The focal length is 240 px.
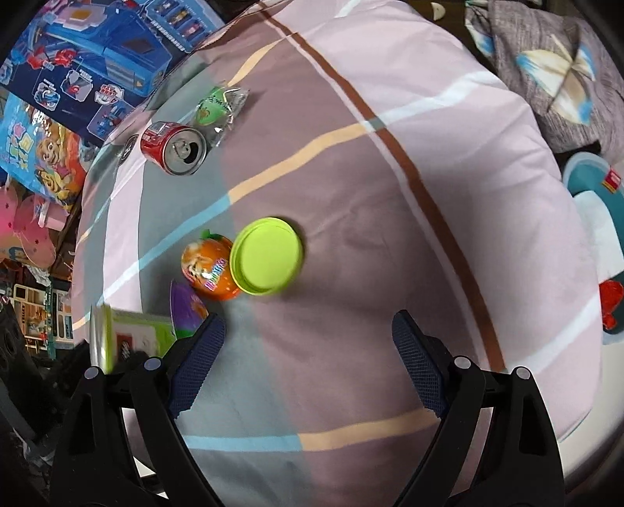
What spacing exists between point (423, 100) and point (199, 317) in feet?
0.826

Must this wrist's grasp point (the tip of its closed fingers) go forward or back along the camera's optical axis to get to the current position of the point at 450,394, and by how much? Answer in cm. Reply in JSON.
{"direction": "back", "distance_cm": 7.3}

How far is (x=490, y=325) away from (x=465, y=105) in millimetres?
163

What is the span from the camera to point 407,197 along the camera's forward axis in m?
0.142

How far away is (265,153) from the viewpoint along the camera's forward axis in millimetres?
201

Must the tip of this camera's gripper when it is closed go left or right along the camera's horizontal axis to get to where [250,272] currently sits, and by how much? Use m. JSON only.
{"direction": "left", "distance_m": 0.044}

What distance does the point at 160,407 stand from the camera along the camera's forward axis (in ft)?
0.157

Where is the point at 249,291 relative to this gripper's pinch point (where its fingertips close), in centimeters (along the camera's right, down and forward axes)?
(-4.2, -0.8, 3.4)

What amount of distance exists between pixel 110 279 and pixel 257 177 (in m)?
0.292

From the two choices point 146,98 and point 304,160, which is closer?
point 304,160

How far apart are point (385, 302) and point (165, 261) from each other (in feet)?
0.703

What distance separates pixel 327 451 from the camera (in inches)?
4.78

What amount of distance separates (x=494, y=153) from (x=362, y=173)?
0.100 meters

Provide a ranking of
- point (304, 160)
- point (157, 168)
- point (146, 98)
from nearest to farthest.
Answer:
point (304, 160)
point (157, 168)
point (146, 98)

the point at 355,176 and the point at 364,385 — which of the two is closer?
the point at 364,385

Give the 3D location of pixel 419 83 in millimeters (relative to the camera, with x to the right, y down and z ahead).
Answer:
(96, -146, 154)

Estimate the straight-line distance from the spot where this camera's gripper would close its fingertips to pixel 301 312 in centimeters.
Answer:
2.6

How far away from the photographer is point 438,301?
12.3 centimetres

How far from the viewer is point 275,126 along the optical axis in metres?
0.206

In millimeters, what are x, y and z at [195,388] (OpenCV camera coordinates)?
(-44, 53, 74)

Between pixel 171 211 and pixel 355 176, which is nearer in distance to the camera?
pixel 355 176

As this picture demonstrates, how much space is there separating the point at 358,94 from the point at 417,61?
68 millimetres

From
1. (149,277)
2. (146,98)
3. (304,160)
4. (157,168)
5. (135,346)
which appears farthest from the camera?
(146,98)

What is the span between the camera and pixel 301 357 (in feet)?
0.480

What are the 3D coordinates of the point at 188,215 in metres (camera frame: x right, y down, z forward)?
(-0.123, -0.036, 0.222)

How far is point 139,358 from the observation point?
0.410 ft

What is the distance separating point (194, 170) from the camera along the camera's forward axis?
236mm
